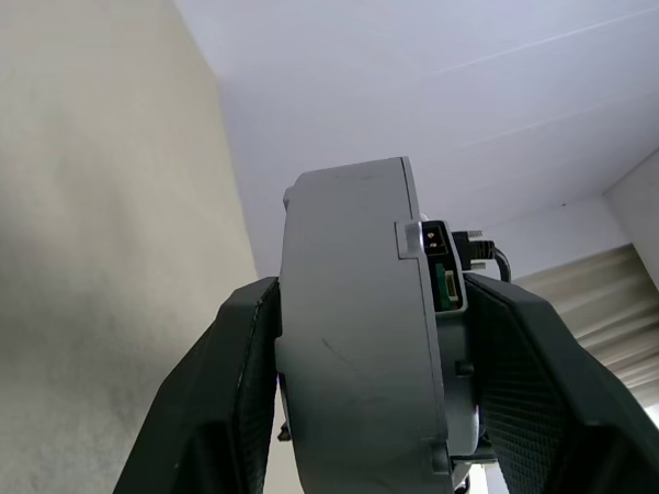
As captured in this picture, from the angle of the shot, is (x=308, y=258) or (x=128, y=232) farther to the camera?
(x=128, y=232)

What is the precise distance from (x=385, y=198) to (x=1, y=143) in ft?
0.627

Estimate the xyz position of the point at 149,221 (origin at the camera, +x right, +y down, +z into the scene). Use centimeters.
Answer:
(-13.3, -1.9, 31.8)

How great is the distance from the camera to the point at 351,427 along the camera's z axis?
7.5 centimetres

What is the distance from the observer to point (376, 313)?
0.080m

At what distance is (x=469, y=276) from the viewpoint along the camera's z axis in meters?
0.095

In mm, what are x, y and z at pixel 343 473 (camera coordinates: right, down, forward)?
(3, 40, 77)

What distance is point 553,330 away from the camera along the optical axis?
70mm

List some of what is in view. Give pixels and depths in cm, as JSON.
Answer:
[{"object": "housing", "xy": [354, 346], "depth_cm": 7.8}]

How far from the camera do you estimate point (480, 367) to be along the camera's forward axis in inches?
3.35

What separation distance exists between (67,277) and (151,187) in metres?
0.146

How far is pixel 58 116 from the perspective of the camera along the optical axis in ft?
0.795

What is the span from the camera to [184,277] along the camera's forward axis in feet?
1.165

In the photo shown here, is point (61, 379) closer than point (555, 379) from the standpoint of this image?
No

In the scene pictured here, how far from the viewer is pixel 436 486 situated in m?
0.075

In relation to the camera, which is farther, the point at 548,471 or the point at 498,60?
the point at 498,60

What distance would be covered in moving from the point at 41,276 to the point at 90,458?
0.277 ft
